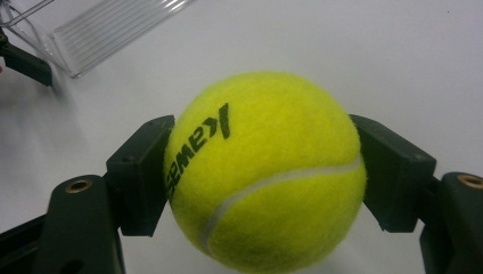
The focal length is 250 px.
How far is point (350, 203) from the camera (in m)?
0.070
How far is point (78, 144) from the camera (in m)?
0.231
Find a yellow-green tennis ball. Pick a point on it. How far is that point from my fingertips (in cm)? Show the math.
Where the fingertips would meet: pixel (260, 151), depth ~ 11.2 cm
Yellow-green tennis ball: pixel (265, 174), depth ~ 6.1 cm
Ahead = object depth - fingertip depth = 6.1 - 11.2 = -5.1 cm
Right of the fingertips ~ -0.3 cm
Down from the fingertips ~ 0.3 cm
Straight-line distance = sqrt(ahead**2 + right**2 + down**2) = sqrt((-5.1)**2 + (-0.3)**2 + 0.3**2) = 5.1 cm
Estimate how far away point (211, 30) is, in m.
0.262
